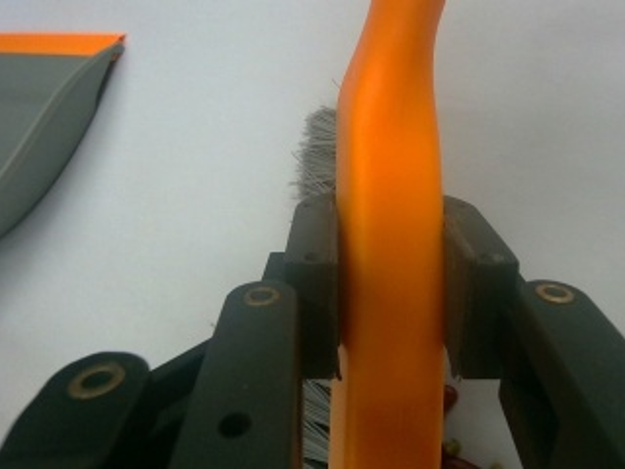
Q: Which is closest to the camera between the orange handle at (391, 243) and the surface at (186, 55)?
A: orange handle at (391, 243)
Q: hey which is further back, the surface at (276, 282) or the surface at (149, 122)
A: surface at (149, 122)
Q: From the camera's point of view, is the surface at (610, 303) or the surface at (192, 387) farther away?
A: surface at (610, 303)
